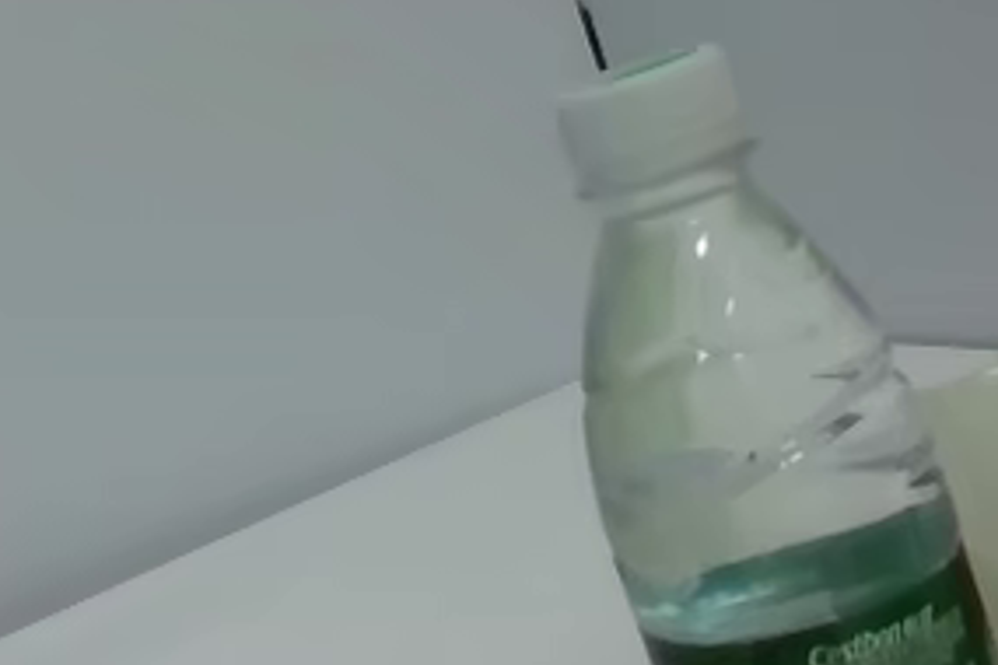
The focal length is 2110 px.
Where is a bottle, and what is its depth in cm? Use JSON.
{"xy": [772, 495], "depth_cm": 35.7}
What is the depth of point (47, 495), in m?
0.86
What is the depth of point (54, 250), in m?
0.86
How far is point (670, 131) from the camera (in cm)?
36.0
